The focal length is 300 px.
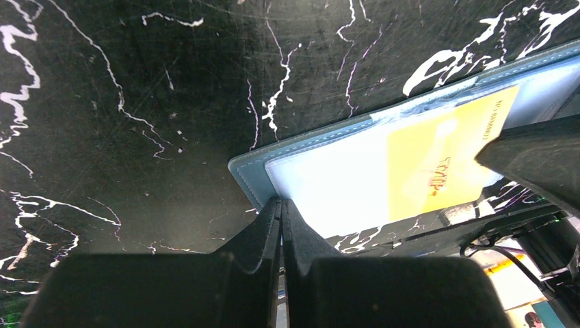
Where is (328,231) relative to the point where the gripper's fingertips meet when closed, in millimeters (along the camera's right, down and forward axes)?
(30, 23, 35)

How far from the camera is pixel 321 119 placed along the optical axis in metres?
0.110

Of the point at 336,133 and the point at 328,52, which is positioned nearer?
the point at 328,52

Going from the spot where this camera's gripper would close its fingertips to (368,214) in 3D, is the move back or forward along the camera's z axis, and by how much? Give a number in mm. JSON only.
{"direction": "forward", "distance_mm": 28}

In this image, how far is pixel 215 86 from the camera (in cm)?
8.5

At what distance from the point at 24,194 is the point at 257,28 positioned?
9.6 centimetres

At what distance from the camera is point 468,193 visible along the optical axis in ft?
0.598

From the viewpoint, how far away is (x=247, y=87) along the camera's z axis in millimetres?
88

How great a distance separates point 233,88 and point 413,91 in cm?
6.8

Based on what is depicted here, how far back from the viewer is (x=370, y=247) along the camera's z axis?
28.3 centimetres

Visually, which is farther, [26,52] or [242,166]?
[242,166]

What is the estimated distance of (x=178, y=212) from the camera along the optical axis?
5.36 inches

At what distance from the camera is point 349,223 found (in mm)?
182

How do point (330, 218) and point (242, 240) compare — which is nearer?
point (242, 240)

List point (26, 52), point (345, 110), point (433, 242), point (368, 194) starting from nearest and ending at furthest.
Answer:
point (26, 52)
point (345, 110)
point (368, 194)
point (433, 242)

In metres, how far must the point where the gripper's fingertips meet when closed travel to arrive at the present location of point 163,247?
0.071

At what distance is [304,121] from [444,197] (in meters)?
0.123

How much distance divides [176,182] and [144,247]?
62mm

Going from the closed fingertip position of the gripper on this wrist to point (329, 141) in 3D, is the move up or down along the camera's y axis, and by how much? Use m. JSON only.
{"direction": "up", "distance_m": 0.028}

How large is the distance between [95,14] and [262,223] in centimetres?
7.5

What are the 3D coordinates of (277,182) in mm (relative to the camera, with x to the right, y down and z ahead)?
(-3, 7, 131)

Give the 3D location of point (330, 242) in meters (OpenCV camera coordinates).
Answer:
(0.035, 0.059, 0.231)

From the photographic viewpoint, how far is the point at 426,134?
12.9 centimetres

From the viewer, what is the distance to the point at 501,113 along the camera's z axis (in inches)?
5.05

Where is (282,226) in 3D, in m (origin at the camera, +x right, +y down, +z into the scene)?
(-0.001, 0.021, 0.104)

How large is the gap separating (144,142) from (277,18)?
0.185 ft

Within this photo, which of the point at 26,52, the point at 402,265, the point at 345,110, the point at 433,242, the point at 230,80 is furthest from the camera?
the point at 433,242
